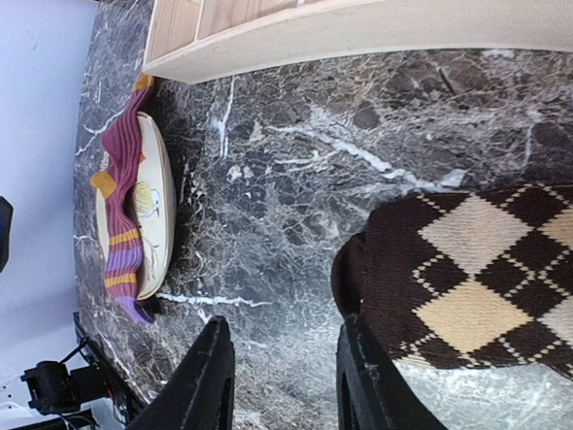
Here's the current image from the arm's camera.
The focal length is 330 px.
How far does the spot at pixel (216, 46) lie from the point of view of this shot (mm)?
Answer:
around 183 mm
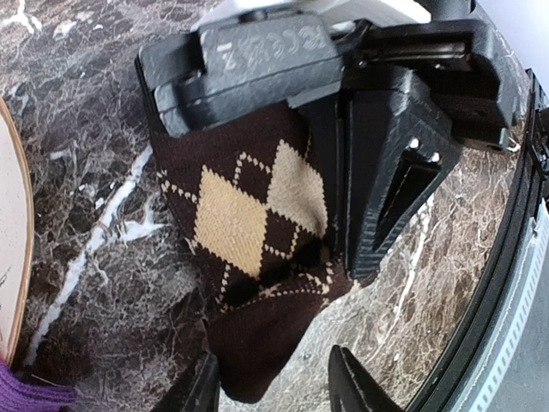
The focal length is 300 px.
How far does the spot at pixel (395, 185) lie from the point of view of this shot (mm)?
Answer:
around 127 mm
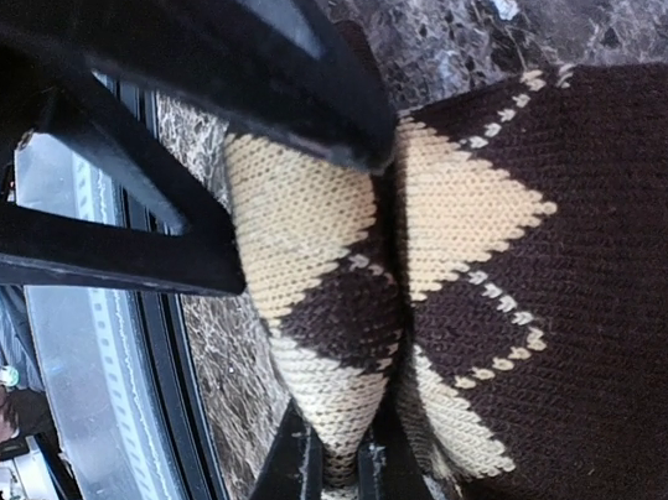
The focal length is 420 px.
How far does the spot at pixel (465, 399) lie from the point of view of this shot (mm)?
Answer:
around 61 mm
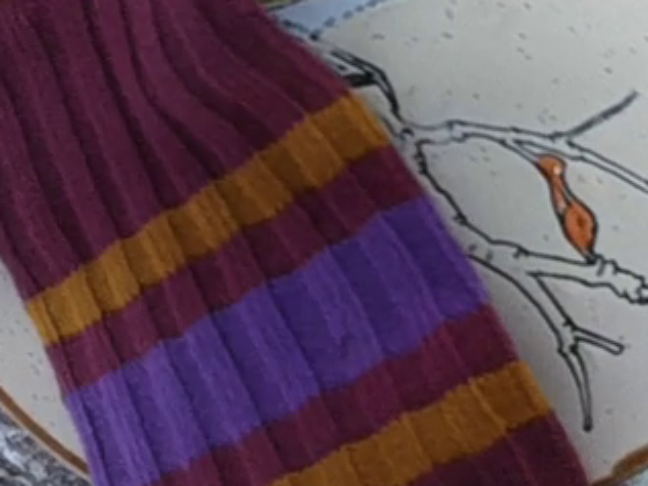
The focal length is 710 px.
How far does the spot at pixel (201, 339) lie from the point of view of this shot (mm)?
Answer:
around 121 mm
